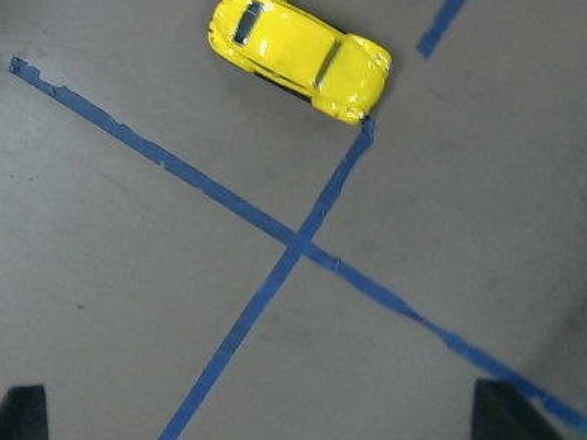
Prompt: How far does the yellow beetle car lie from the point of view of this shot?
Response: 15.2 inches

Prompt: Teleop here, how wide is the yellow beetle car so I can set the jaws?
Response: 1.7 inches

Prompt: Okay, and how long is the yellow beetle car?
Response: 4.2 inches

